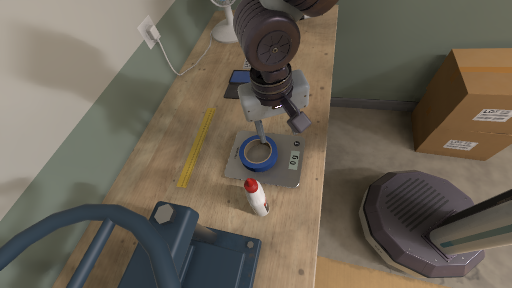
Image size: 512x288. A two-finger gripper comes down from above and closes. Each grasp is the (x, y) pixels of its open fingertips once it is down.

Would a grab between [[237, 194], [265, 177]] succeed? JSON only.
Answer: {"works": true}

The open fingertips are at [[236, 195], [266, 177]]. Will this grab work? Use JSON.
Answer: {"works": true}

